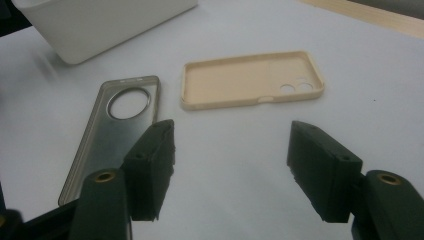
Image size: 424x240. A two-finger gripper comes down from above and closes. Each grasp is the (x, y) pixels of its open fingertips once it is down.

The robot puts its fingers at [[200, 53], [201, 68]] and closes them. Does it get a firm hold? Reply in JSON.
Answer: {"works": false, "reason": "off_balance"}

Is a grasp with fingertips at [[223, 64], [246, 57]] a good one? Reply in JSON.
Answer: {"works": false, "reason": "too_narrow"}

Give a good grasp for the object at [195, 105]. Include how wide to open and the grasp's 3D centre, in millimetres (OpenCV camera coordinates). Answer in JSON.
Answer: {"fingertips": [[232, 53], [237, 69]], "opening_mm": 35, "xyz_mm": [32, -82, 302]}

